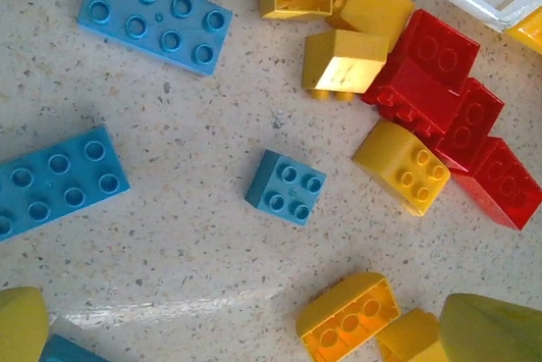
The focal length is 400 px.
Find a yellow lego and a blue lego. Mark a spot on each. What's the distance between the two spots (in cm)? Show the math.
Yellow lego: at (355, 309), depth ≈ 24.1 cm
Blue lego: at (284, 190), depth ≈ 21.1 cm
Gap in the image plane ≈ 8.8 cm
Depth gap = 24.1 - 21.1 = 3.0 cm
Straight-line distance = sqrt(gap in the image plane^2 + depth gap^2) = sqrt(8.8^2 + 3.0^2) = 9.3 cm
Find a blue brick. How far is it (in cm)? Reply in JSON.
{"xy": [130, 6], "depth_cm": 17.2}
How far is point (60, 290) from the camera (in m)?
0.20
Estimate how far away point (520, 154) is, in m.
0.28
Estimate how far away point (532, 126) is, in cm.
28.4
